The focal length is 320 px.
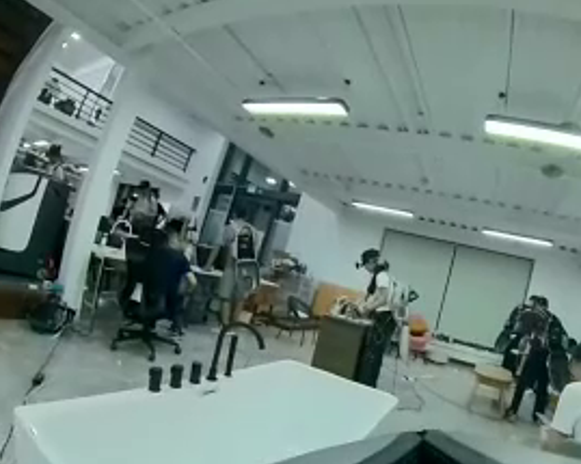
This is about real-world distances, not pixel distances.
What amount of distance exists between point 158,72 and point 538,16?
365.0 centimetres

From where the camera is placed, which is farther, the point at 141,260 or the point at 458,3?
the point at 141,260

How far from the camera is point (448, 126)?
2932 mm

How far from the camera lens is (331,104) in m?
2.844

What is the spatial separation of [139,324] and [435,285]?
4.014 meters

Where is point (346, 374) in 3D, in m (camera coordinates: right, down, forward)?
(0.480, 1.370, 2.945)

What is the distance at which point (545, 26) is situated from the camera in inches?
55.35

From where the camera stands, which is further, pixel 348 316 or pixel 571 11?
pixel 348 316

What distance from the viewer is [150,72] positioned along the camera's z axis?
141.38 inches

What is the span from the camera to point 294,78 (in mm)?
3233

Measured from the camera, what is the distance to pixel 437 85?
2.445 m

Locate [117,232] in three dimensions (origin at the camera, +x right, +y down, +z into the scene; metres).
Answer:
(-1.966, -0.033, 3.832)

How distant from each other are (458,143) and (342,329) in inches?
89.81

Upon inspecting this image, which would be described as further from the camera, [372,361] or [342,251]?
[342,251]

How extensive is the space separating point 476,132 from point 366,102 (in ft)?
3.733

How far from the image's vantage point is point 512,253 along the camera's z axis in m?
4.149

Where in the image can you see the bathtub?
(180, 441)

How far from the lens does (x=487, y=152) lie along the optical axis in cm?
297.2
